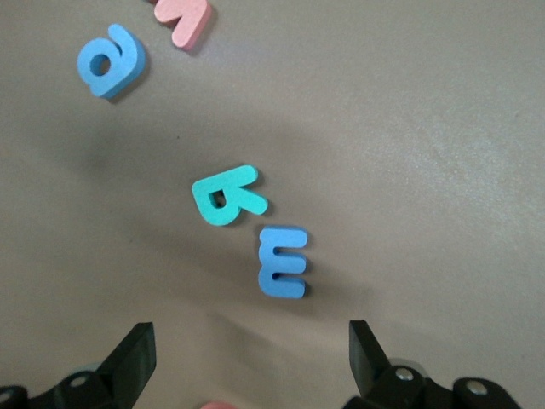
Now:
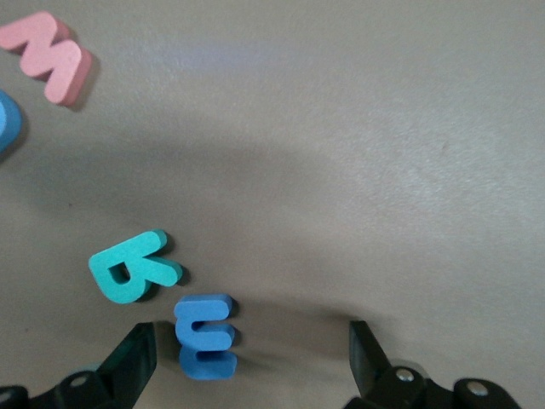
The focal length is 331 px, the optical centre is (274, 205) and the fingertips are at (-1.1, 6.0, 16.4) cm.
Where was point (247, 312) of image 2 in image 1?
[318, 244]
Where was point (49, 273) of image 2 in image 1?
[155, 194]
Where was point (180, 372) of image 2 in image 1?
[258, 287]
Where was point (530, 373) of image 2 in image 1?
out of view
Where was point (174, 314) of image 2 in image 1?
[259, 239]
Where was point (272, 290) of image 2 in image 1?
[338, 230]
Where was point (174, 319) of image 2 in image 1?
[258, 243]
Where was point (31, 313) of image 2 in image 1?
[135, 227]
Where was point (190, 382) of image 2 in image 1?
[265, 296]
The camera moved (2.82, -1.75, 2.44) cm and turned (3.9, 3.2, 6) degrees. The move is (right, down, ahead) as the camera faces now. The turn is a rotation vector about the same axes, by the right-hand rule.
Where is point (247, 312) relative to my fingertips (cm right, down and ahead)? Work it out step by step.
Match in image 1: (318, 244)
Lens distortion: small
Corrected for the turn = (318, 244) rotated by (-3.9, -3.2, -6) degrees = (305, 263)
Disparity in x = 305 - 247 = 58 px
Pixels from centre = 305 - 274 = 31 px
Depth = (focal length · move right - pixels from centre · move ahead) / disparity = (331 · 2.82 - 31 · 2.44) / 58 = (933.42 - 75.64) / 58 = 857.78 / 58 = 14.8 cm
Right of the camera = (x - centre x) · depth / focal length = (247 - 274) · 14.8 / 331 = -1.2 cm
Down from the camera = (y - centre y) · depth / focal length = (312 - 205) · 14.8 / 331 = 4.8 cm
Offset = (right, down, depth) - fingertips = (-1.2, 4.8, 14.8) - (-1.1, 6.0, 16.4) = (-0.1, -1.2, -1.6) cm
Between the fingers? maybe
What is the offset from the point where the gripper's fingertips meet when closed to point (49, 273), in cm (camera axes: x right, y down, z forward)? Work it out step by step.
Match in image 1: (155, 194)
Lens distortion: small
Corrected for the turn = (155, 194) rotated by (-3.9, -3.2, -6) degrees = (134, 230)
Disparity in x = 134 - 49 = 85 px
Pixels from centre = 134 - 274 = -140 px
Depth = (focal length · move right - pixels from centre · move ahead) / disparity = (331 · 2.82 - (-140) · 2.44) / 85 = (933.42 - (-341.6)) / 85 = 1275.02 / 85 = 15.0 cm
Right of the camera = (x - centre x) · depth / focal length = (49 - 274) · 15.0 / 331 = -10.2 cm
Down from the camera = (y - centre y) · depth / focal length = (273 - 205) · 15.0 / 331 = 3.1 cm
Offset = (right, down, depth) - fingertips = (-10.2, 3.1, 15.0) - (-1.1, 6.0, 16.4) = (-9.1, -2.9, -1.4) cm
Between the fingers? no
